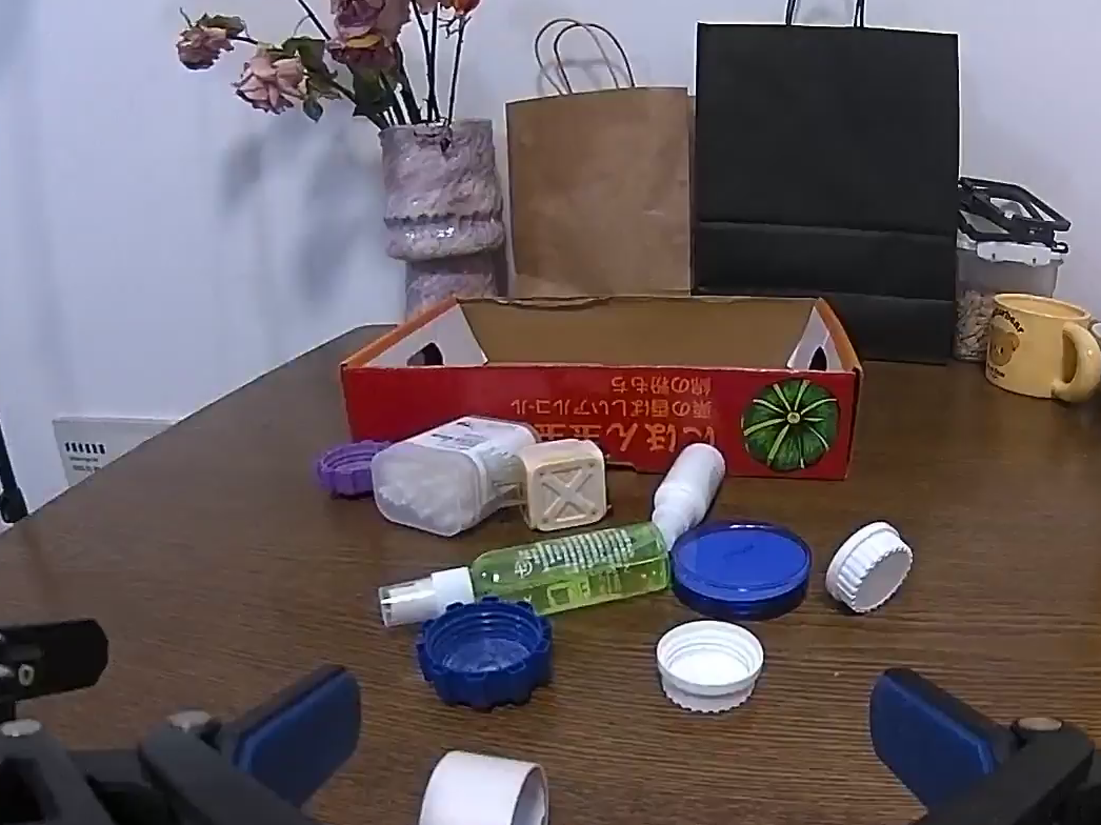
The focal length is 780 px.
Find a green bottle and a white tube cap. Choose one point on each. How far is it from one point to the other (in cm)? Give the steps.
Green bottle: pixel (613, 562), depth ≈ 34.8 cm
White tube cap: pixel (869, 566), depth ≈ 32.6 cm
Offset in the image plane ≈ 11.1 cm
Depth offset = 34.8 - 32.6 = 2.2 cm
Straight-line distance = √(offset in the image plane² + depth offset²) = √(11.1² + 2.2²) = 11.3 cm
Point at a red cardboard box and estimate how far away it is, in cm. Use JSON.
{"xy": [642, 377], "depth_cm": 46.4}
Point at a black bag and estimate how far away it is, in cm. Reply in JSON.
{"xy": [828, 134], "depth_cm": 66.6}
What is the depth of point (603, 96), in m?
0.750
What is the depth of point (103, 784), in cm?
7.0
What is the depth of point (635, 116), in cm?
74.9
